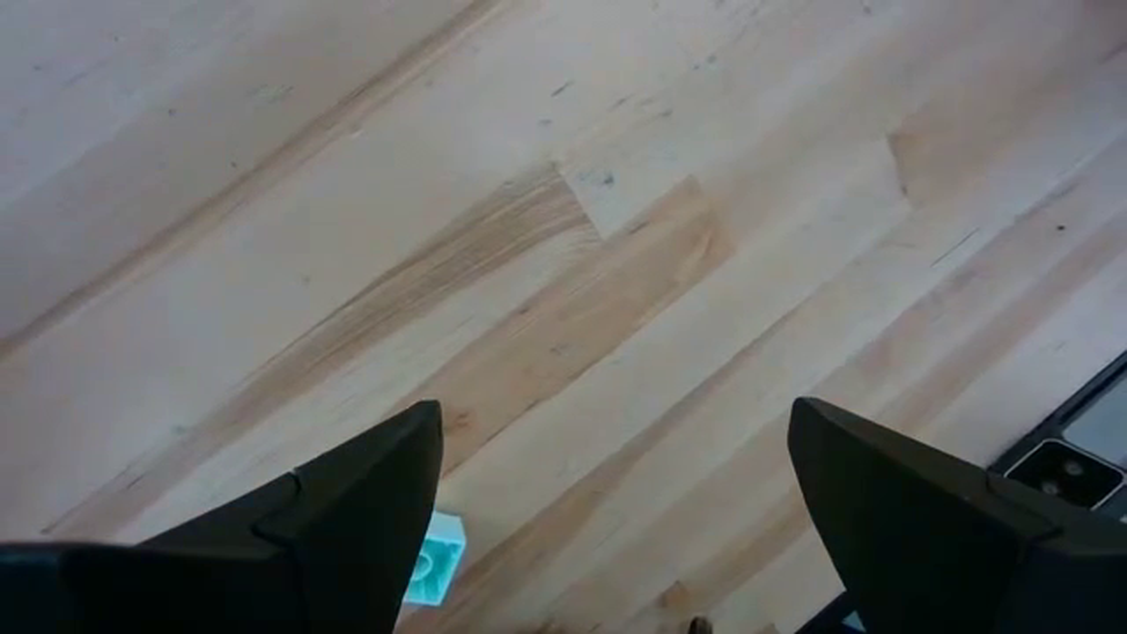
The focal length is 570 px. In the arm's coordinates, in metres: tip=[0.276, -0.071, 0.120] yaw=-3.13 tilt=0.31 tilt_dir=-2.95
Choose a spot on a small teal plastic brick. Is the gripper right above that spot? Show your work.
Small teal plastic brick: at (444, 545)
Spot straight below the gripper: (496, 277)
Gap right in the picture ≈ -0.030 m
Gap up in the picture ≈ -0.107 m
Picture right, in the arm's axes = (cos(yaw), sin(yaw)) = (cos(-3.13), sin(-3.13)) = (-1.000, -0.012)
Picture up, in the arm's axes = (-sin(yaw), cos(yaw)) = (0.012, -1.000)
Move = gap right * picture right + gap up * picture up = -0.030 * (-1.000, -0.012) + (-0.107) * (0.012, -1.000) = (0.029, 0.107) m
Goal = tip + move = (0.276, -0.071) + (0.029, 0.107) = (0.305, 0.036) m
Distance to move = sqrt(0.029^2 + 0.107^2) = 0.111 m
Lined up (within 0.02 m)? 0.111 >= 0.02, so no
